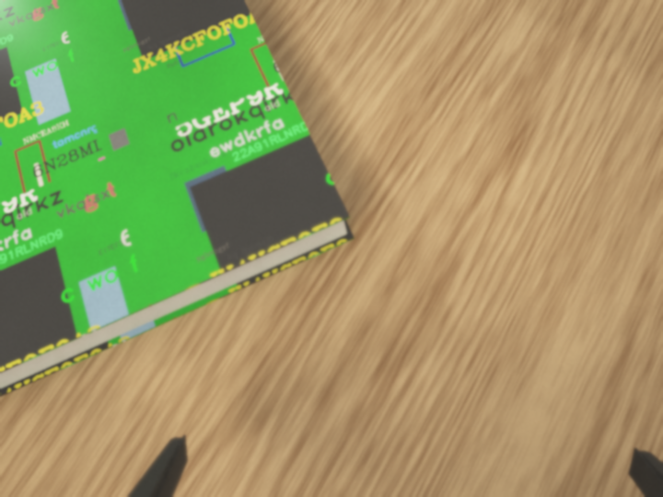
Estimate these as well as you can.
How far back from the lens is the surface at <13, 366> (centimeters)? The camera sees the surface at <13, 366> at a depth of 13.5cm.
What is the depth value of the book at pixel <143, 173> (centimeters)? From the viewpoint of this photo, the book at pixel <143, 173> is 14.9cm away.
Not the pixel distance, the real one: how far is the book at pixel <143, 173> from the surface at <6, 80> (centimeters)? Measured in 3D, the distance from the book at pixel <143, 173> to the surface at <6, 80> is 6.2cm.
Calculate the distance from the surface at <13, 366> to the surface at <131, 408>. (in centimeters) Straight-line distance, the surface at <13, 366> to the surface at <131, 408>: 3.1cm.
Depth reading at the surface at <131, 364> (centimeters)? Measured from the camera, the surface at <131, 364> is 14.8cm away.
